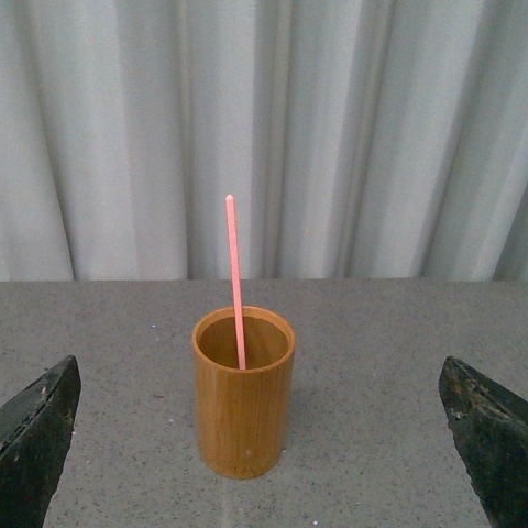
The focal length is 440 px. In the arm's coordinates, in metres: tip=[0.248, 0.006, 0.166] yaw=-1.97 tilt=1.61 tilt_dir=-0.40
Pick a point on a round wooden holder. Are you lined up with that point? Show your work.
Round wooden holder: pixel (244, 413)
Where the gripper would land, going straight down: below the image
Gap right in the image ≈ 0.008 m
Gap up in the image ≈ 0.172 m
Image right, in the arm's axes = (cos(yaw), sin(yaw)) = (cos(-1.97), sin(-1.97)) = (-0.389, -0.921)
Image up, in the arm's axes = (-sin(yaw), cos(yaw)) = (0.921, -0.389)
Move = gap right × image right + gap up × image up = 0.008 × (-0.389, -0.921) + 0.172 × (0.921, -0.389) = (0.155, -0.074) m
Goal = tip + move = (0.248, 0.006) + (0.155, -0.074) = (0.403, -0.068) m
Length of the move = √(0.155² + (-0.074)²) = 0.172 m
Lined up (within 0.02 m)? 0.172 ≥ 0.02, so no
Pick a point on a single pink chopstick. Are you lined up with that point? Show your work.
Single pink chopstick: pixel (234, 281)
Where the gripper would land, going straight down: below the image
Gap right in the image ≈ 0.004 m
Gap up in the image ≈ 0.251 m
Image right, in the arm's axes = (cos(yaw), sin(yaw)) = (cos(-1.97), sin(-1.97)) = (-0.389, -0.921)
Image up, in the arm's axes = (-sin(yaw), cos(yaw)) = (0.921, -0.389)
Move = gap right × image right + gap up × image up = 0.004 × (-0.389, -0.921) + 0.251 × (0.921, -0.389) = (0.230, -0.101) m
Goal = tip + move = (0.248, 0.006) + (0.230, -0.101) = (0.478, -0.095) m
Length of the move = √(0.230² + (-0.101)²) = 0.251 m
Lined up (within 0.02 m)? 0.251 ≥ 0.02, so no
